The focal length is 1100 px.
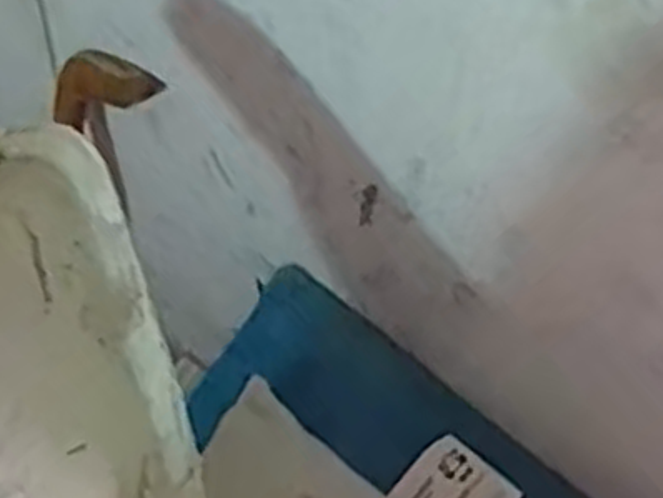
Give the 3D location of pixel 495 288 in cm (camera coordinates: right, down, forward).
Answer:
(12.4, 3.1, 84.3)

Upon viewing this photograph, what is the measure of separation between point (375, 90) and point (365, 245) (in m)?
0.202

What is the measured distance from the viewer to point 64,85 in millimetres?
1011

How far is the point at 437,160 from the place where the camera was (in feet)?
2.555

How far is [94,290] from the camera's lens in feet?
2.259

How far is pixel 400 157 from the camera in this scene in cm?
80.4

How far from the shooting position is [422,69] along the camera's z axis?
722 mm

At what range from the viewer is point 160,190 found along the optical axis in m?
1.062

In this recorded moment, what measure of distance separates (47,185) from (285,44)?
0.675 feet

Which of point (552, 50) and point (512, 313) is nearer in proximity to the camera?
point (552, 50)

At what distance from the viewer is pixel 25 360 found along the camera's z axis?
0.646 m

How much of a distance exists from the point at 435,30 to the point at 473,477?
42.7 centimetres

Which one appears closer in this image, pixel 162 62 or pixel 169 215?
pixel 162 62

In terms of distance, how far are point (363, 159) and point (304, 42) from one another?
0.104 metres

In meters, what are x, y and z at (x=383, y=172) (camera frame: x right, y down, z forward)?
(0.038, -0.055, 0.825)

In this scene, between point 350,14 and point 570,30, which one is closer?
point 570,30

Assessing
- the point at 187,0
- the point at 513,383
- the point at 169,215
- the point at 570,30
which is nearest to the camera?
the point at 570,30

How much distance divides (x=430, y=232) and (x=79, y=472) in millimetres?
333

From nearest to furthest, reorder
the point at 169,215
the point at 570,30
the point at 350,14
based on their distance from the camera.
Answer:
the point at 570,30 → the point at 350,14 → the point at 169,215

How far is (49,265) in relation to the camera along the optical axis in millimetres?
675

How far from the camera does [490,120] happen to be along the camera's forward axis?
71.5 cm

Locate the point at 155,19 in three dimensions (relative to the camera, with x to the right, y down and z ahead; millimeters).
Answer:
(-140, -182, 892)

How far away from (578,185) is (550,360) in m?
0.225
